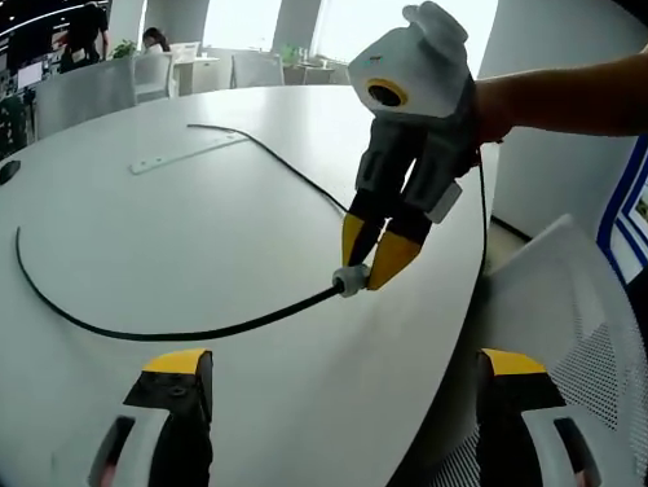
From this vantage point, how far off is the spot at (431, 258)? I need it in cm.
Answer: 38.7 cm
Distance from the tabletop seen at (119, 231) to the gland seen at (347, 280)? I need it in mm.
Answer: 332 mm
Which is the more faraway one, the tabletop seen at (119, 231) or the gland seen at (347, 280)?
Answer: the tabletop
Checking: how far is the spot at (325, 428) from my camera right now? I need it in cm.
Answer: 19.0 cm
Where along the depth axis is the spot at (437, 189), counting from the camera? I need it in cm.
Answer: 17.0 cm
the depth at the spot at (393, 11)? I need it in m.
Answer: 1.845 m
